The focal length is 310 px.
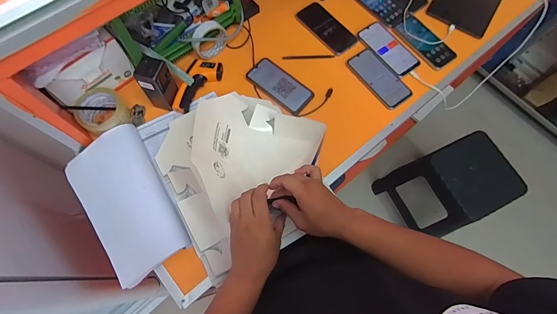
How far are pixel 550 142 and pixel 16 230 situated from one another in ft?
7.30

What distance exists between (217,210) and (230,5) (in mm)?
509

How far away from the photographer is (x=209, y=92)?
0.74m

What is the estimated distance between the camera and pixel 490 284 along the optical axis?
390 mm

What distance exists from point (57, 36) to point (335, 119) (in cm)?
54.5

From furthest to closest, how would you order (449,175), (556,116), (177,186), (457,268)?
(556,116) → (449,175) → (177,186) → (457,268)

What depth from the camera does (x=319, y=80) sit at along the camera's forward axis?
0.76 m

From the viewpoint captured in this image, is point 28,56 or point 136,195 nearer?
point 28,56

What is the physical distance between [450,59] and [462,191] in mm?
515

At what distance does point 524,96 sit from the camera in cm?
162.0

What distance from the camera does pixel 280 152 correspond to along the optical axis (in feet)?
2.19

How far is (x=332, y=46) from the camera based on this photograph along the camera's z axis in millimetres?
799

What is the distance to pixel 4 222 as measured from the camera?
0.63 meters

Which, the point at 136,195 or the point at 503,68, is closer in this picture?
the point at 136,195

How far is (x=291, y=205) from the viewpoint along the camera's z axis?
50.7cm

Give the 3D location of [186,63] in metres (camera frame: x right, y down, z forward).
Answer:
(-0.232, -0.235, 0.770)

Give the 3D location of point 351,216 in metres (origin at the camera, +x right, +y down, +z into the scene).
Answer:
(0.113, 0.092, 0.478)

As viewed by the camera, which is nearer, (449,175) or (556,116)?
(449,175)

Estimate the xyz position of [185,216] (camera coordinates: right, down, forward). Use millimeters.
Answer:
(-181, 116, 596)

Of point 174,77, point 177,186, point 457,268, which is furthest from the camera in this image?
point 174,77

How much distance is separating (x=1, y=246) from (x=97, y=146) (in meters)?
0.26

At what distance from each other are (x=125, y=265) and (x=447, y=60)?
89.5cm

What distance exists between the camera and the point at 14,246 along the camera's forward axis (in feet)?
2.04
